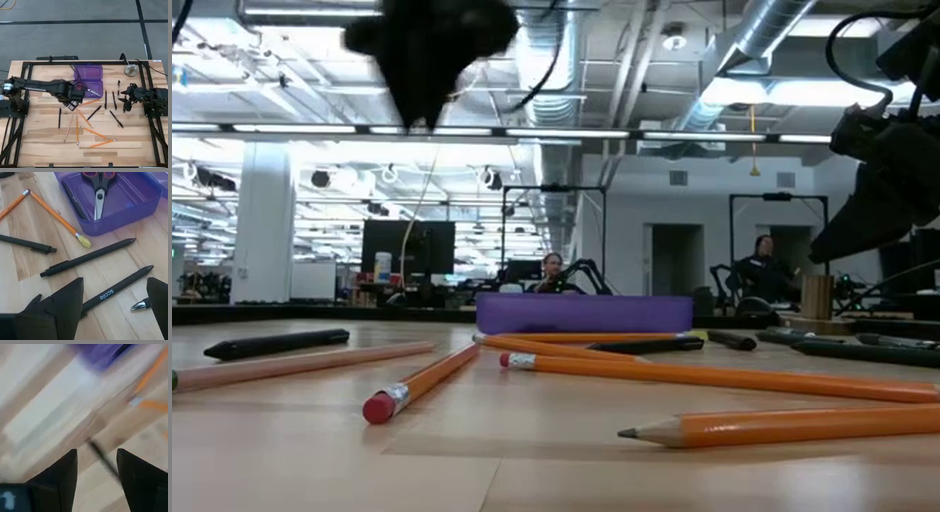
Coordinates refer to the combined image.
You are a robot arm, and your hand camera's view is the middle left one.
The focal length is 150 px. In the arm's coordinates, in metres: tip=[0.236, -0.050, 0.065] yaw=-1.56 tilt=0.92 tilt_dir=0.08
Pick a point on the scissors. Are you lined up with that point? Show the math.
Scissors: pixel (98, 189)
Spot straight below the gripper: (116, 310)
Offset right in the picture ≈ -0.025 m
Offset up in the picture ≈ 0.223 m
Picture right, in the arm's axes = (cos(yaw), sin(yaw)) = (cos(-1.56), sin(-1.56)) = (0.011, -1.000)
Picture up, in the arm's axes = (-sin(yaw), cos(yaw)) = (1.000, 0.011)
Move = offset right × picture right + offset up × picture up = -0.025 × (0.011, -1.000) + 0.223 × (1.000, 0.011) = (0.223, 0.027) m
New position = tip + move = (0.236, -0.050) + (0.223, 0.027) = (0.459, -0.023) m
Distance to move = √(0.223² + 0.027²) = 0.225 m
Lined up (within 0.02 m)? 0.225 ≥ 0.02, so no
